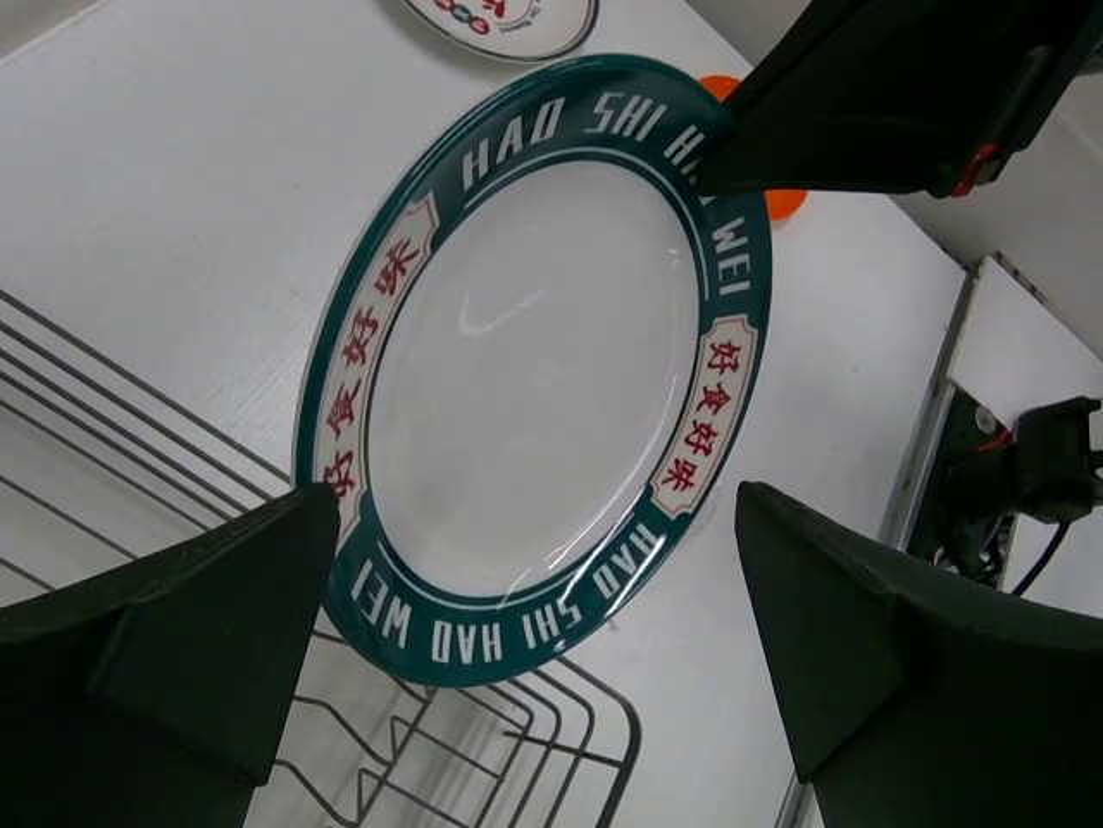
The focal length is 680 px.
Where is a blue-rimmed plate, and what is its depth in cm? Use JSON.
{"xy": [538, 352], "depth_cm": 22.7}
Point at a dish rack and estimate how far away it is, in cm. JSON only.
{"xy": [112, 473], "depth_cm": 36.9}
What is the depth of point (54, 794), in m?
0.071
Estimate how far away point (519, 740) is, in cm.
41.4
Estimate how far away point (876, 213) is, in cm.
70.7
